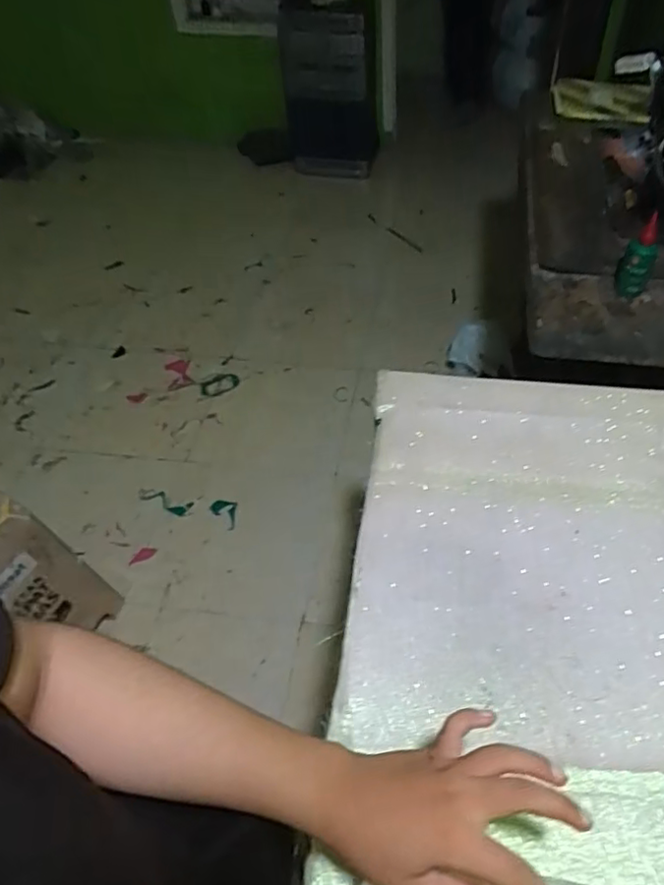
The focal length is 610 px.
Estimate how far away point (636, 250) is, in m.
0.823
